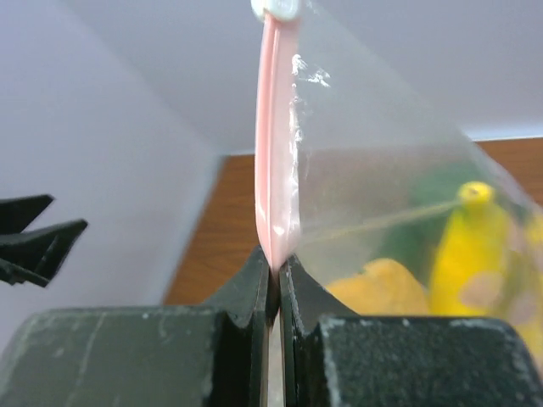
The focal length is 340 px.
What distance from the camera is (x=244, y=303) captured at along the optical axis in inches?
3.15

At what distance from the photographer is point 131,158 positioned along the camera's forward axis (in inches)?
34.40

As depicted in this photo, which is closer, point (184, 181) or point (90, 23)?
point (90, 23)

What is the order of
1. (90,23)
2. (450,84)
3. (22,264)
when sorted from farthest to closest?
(90,23) → (450,84) → (22,264)

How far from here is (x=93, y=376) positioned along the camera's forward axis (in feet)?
0.098

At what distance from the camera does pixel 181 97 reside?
866mm

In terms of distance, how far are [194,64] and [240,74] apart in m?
0.109

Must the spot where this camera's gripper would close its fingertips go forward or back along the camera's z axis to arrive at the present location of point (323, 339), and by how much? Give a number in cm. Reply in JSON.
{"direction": "back", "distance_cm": 11.7}

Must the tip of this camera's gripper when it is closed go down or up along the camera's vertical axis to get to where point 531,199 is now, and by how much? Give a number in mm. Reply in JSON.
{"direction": "up", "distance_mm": 33}

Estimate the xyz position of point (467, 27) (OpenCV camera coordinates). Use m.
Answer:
(0.284, -0.271, 0.493)

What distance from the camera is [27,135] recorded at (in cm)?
67.9

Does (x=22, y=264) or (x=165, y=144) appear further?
(x=165, y=144)

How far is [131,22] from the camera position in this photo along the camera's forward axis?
0.686 metres

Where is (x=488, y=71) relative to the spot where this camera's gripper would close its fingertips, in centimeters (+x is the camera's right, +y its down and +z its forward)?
(34.8, -24.5, 39.5)

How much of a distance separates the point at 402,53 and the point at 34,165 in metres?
0.755

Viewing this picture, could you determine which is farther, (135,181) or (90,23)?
(135,181)

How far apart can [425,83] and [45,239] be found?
2.097 feet

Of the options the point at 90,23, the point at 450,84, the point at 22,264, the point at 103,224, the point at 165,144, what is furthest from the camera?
the point at 165,144

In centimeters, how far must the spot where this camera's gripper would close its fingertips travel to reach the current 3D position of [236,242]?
71.4

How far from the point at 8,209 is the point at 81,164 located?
373 millimetres

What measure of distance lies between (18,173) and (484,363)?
0.844 metres

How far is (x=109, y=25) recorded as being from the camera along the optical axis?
0.712 m

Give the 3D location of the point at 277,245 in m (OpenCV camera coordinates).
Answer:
(0.000, 0.012, 0.114)

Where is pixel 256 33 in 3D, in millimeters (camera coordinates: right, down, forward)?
(-40, -327, 617)

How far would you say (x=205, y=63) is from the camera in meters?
0.726

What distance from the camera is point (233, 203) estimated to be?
3.044 feet

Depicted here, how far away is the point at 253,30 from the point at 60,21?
448 mm
